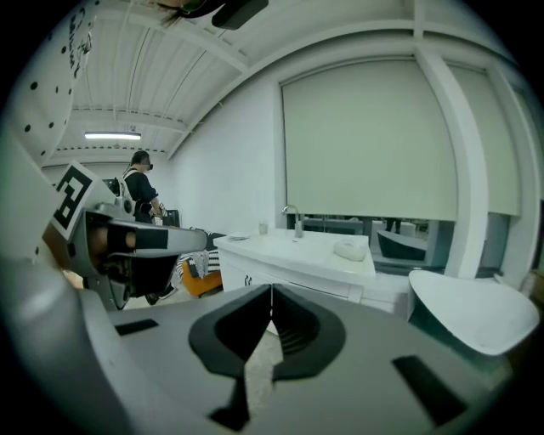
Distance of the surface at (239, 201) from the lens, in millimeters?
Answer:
The camera is 1481 millimeters from the surface at (239, 201).
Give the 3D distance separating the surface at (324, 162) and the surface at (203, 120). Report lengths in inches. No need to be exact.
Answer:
About 97 inches.
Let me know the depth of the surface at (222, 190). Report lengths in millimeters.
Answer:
Maybe 1676 millimeters.
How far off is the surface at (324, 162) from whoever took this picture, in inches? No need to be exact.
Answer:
That's 41 inches.
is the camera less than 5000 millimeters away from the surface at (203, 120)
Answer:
Yes.
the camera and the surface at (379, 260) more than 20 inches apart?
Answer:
Yes.
